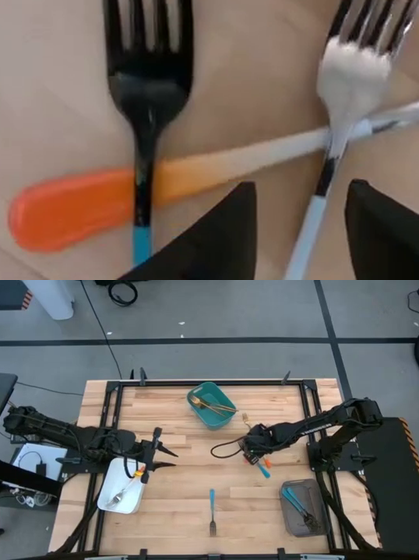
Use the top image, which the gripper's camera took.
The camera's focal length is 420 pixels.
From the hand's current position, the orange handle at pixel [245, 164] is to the left.
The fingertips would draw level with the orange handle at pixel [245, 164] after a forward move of 20 millimetres.
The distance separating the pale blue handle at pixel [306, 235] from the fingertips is 29 millimetres.
